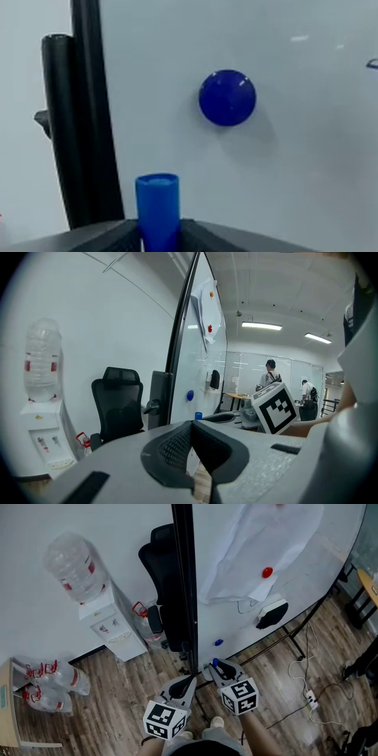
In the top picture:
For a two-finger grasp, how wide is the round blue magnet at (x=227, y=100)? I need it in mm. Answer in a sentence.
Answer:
The span of the round blue magnet at (x=227, y=100) from edge to edge is 30 mm.
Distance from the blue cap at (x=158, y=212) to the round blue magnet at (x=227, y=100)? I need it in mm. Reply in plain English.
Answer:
Straight-line distance, the round blue magnet at (x=227, y=100) to the blue cap at (x=158, y=212): 64 mm.
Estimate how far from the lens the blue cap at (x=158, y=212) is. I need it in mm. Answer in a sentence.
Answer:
From the look of it, the blue cap at (x=158, y=212) is 98 mm from the camera.
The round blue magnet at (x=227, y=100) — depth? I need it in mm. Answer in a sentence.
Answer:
The round blue magnet at (x=227, y=100) lies at roughly 117 mm from the camera.
